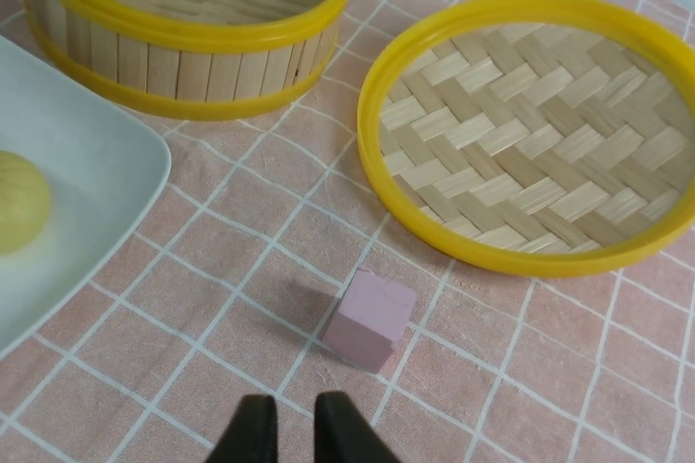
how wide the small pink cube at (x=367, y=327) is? 0.034 meters
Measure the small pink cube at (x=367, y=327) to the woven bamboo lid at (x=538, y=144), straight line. 0.211 meters
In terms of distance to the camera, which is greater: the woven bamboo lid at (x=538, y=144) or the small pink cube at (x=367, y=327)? The woven bamboo lid
